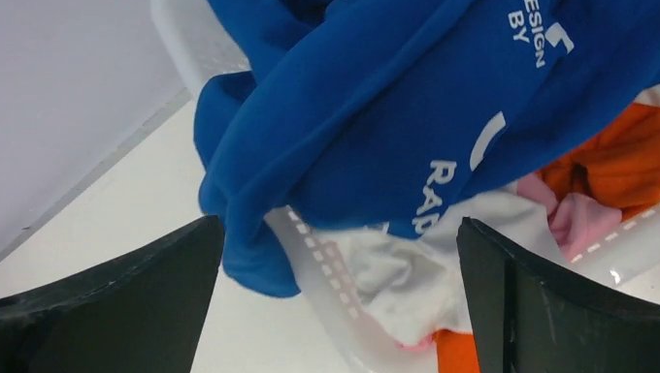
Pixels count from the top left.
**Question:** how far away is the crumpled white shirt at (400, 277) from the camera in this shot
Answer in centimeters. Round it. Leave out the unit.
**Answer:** 22

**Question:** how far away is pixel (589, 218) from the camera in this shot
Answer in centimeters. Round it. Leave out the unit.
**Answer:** 21

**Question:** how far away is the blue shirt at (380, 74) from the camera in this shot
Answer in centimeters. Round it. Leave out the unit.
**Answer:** 16

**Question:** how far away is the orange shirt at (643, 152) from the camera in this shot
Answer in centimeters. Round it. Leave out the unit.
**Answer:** 21

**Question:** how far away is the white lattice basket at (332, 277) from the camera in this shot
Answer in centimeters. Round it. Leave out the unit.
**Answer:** 25

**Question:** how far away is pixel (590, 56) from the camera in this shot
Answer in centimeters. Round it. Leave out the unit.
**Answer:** 19

